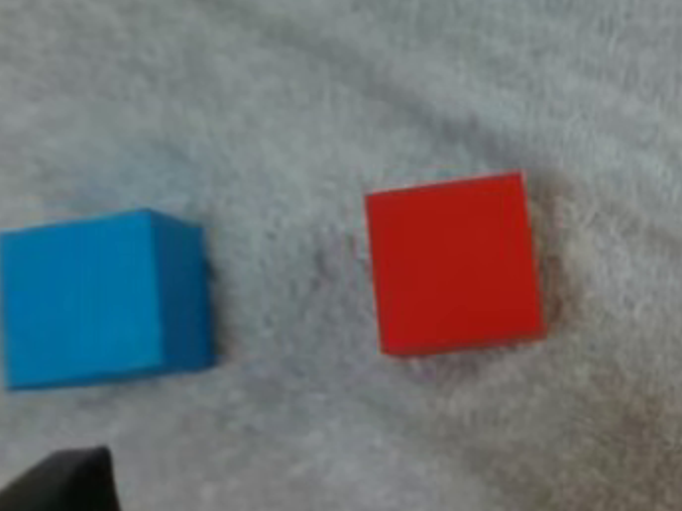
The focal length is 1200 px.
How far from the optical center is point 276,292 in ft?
1.061

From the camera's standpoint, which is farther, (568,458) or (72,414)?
(72,414)

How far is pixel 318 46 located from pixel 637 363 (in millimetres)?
121

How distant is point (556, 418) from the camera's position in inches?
12.03

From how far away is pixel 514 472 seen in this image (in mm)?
306

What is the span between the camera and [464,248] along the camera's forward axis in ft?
0.934

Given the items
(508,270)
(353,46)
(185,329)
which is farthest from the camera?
(353,46)

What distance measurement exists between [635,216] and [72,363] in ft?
0.472

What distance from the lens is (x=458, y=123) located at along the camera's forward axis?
320 millimetres

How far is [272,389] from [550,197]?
8.8 cm

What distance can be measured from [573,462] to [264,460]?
80 millimetres

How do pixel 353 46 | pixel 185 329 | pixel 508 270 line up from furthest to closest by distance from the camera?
pixel 353 46 → pixel 185 329 → pixel 508 270

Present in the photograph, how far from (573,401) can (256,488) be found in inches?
3.33

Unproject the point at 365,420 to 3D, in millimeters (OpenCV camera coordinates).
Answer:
(6, 43, 314)

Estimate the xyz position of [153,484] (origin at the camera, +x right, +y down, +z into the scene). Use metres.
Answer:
(-0.048, 0.059, 0.322)

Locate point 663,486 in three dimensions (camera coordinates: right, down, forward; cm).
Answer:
(8.1, 5.8, 29.9)

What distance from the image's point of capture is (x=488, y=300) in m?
0.283

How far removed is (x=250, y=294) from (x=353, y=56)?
0.230ft

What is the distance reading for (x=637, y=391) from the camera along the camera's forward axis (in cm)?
30.3

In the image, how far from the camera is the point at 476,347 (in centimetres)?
30.8

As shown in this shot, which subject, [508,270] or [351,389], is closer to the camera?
[508,270]

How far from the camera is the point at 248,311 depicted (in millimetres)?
324

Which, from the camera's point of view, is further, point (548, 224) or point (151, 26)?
point (151, 26)
